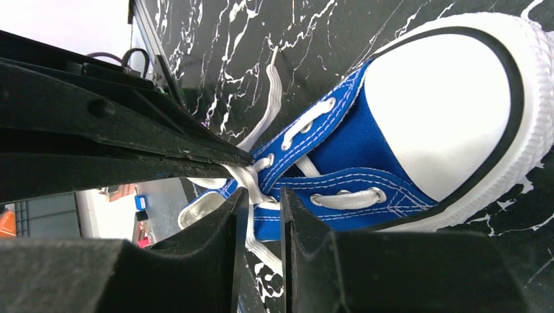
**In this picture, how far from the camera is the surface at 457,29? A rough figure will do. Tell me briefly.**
102 mm from the camera.

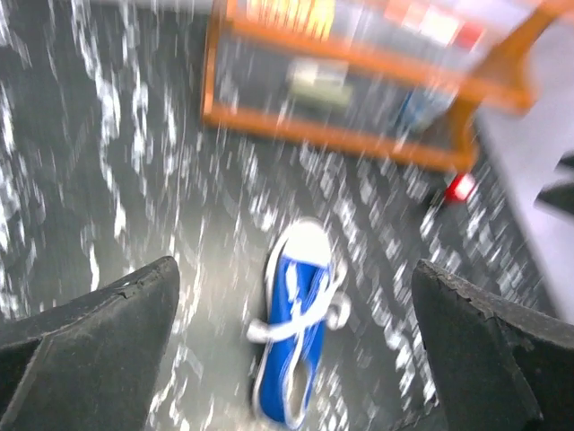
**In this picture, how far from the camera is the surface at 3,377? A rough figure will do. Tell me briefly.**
63 mm from the camera.

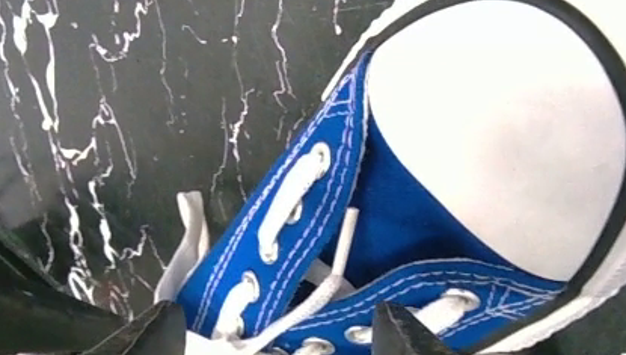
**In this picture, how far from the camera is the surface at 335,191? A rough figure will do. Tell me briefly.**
164 mm from the camera.

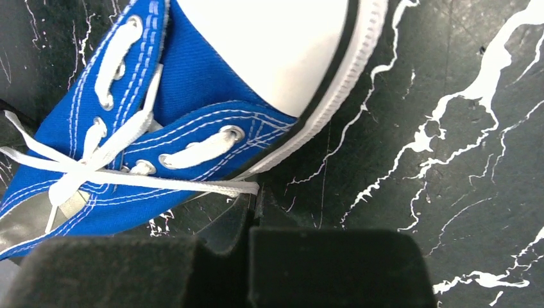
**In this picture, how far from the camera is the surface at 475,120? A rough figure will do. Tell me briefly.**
111 mm from the camera.

